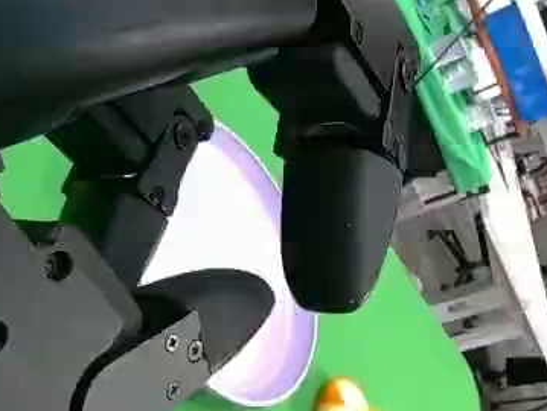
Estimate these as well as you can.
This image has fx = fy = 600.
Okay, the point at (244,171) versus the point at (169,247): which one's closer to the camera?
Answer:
The point at (169,247) is nearer.
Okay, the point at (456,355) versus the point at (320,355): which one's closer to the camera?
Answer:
The point at (320,355) is nearer.
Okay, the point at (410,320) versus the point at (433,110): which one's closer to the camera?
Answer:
The point at (410,320) is nearer.
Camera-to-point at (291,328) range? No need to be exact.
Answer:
Estimated at 44 centimeters.
